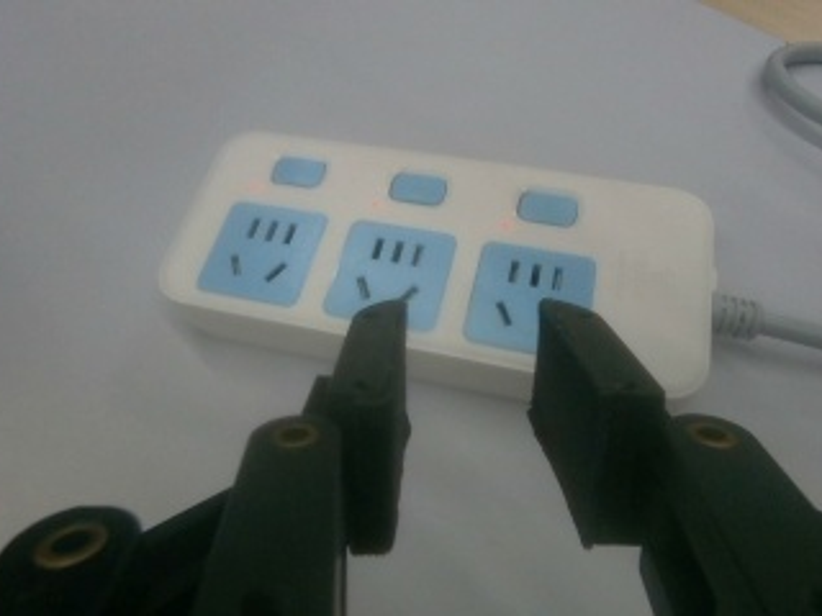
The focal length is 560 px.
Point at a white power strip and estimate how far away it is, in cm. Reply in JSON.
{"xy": [330, 227], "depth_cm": 17.9}
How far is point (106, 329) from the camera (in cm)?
20.2
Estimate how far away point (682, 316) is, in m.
0.16
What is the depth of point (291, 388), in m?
0.19
